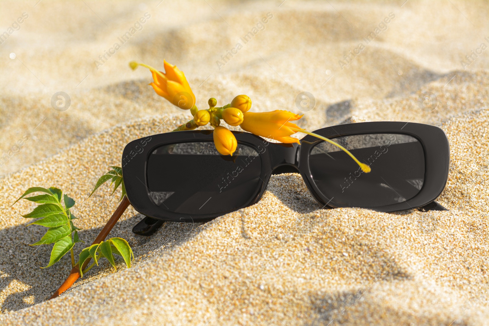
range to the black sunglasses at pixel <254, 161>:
20 centimeters
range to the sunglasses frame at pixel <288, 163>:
20 centimeters
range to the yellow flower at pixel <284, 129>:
18 centimeters
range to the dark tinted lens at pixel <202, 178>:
20 centimeters
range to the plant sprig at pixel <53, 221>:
19 centimeters
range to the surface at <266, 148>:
20 centimeters
